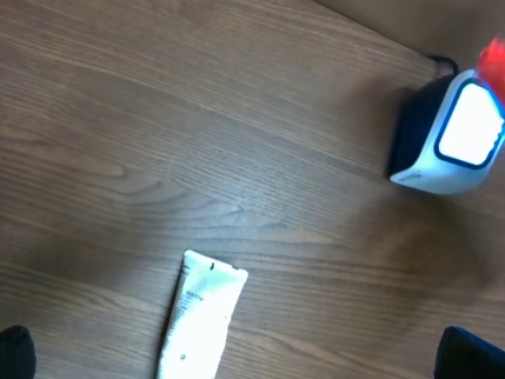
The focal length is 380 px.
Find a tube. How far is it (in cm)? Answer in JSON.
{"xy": [212, 281], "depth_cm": 39.2}
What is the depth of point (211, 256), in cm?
40.8
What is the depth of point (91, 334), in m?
0.381
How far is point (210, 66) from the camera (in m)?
0.407
